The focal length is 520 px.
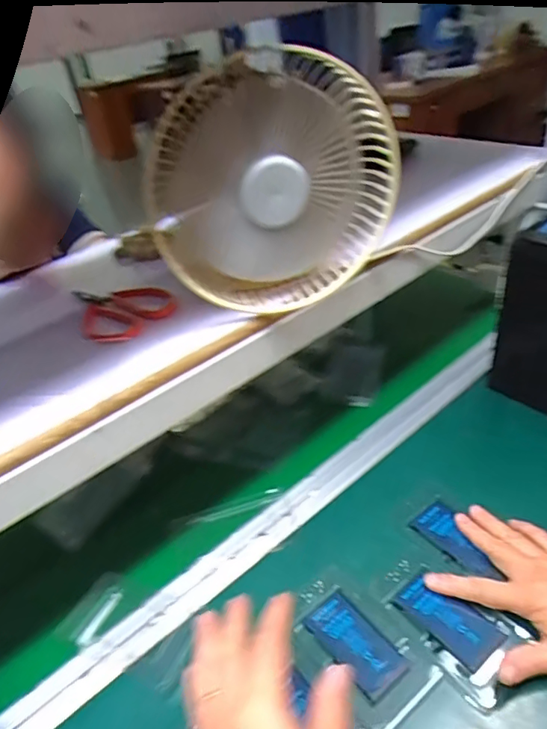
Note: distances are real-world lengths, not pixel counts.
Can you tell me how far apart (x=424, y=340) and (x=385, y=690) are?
0.51m

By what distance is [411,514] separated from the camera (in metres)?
0.54

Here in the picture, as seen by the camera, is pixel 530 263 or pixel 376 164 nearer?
pixel 376 164

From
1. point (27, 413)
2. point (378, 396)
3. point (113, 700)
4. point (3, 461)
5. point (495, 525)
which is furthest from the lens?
point (378, 396)

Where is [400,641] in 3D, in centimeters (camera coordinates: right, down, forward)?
(10.6, 23.2, 43.7)

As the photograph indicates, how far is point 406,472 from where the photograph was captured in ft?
1.92

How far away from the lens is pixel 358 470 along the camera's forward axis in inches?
23.69

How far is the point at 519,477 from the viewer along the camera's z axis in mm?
582

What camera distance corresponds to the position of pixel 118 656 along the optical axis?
45.5cm

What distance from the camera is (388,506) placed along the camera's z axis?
1.823ft

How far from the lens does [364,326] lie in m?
0.81

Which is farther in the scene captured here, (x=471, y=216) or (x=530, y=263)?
(x=471, y=216)

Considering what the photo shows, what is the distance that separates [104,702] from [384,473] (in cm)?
34.5

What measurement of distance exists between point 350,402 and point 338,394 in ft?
0.07

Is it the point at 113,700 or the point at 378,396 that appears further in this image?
the point at 378,396

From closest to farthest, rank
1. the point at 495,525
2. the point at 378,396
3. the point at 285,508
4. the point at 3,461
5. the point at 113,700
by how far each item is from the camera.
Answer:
the point at 3,461, the point at 113,700, the point at 495,525, the point at 285,508, the point at 378,396

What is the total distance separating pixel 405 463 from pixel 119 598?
332mm

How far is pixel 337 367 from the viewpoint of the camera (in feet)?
2.42

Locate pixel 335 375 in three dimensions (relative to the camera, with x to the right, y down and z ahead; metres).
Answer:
(0.088, 0.015, 0.731)

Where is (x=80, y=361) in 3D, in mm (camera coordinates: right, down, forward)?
(-162, -2, 437)

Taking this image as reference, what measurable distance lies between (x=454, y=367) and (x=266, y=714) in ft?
1.75

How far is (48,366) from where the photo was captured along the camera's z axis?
17.07 inches

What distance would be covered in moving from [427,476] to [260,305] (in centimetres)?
28.4
